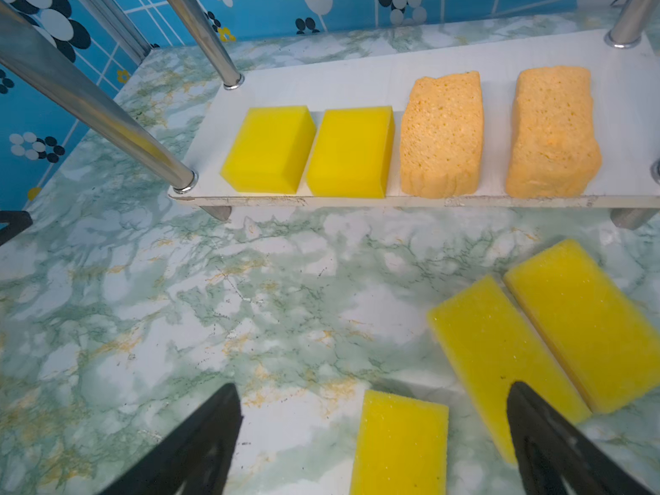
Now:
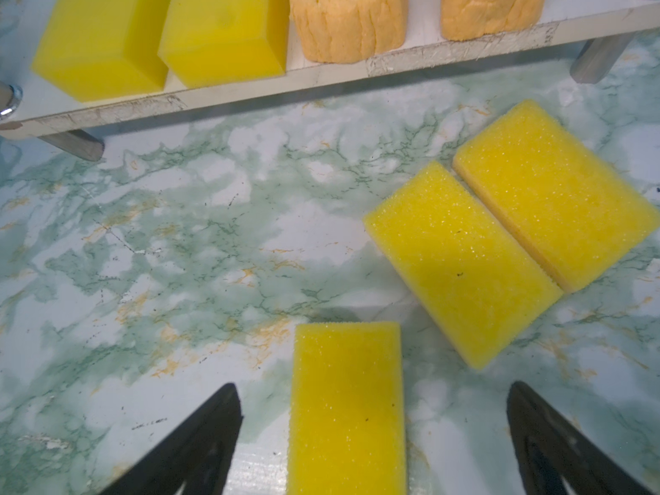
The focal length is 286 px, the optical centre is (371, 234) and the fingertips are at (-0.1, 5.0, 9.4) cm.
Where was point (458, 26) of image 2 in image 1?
[518, 190]
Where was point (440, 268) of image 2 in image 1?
[486, 368]
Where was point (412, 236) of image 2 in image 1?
[465, 335]
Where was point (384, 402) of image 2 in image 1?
[430, 474]
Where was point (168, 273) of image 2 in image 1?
[265, 321]
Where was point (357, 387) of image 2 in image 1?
[409, 455]
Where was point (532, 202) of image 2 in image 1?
[569, 327]
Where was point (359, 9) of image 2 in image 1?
[448, 175]
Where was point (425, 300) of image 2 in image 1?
[471, 391]
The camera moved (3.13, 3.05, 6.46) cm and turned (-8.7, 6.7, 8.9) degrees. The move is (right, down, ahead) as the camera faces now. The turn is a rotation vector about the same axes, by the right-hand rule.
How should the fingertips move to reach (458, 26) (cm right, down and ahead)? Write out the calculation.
Match in image 1: (518, 190)
Lens distortion: small
Corrected for the turn = (518, 190) rotated by (8.7, -6.7, -8.9) degrees = (471, 128)
Shift in y = 128 − 26 = 102 px
Pixels from centre = 128 − 234 = -106 px
Depth = (focal length × move down − pixels from centre × move ahead) / shift = (286 × 3.05 − (-106) × 6.46) / 102 = (872.3 − (-684.76)) / 102 = 1557.06 / 102 = 15.3 cm
Right of the camera ≈ 4.6 cm
Down from the camera ≈ -10.5 cm
From the fingertips = (right, down, depth) − fingertips = (4.6, -10.5, 15.3) − (-0.1, 5.0, 9.4) = (4.7, -15.5, 5.9) cm
Between the fingers? no
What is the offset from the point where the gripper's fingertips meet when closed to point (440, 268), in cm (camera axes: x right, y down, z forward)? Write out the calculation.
Match in image 1: (486, 368)
Lens distortion: small, but non-square pixels can throw off triangulation
Depth ≈ 18.3 cm
Right of the camera ≈ 4.4 cm
Down from the camera ≈ 2.0 cm
From the fingertips = (right, down, depth) − fingertips = (4.4, 2.0, 18.3) − (-0.1, 5.0, 9.4) = (4.5, -3.0, 8.9) cm
Between the fingers? no
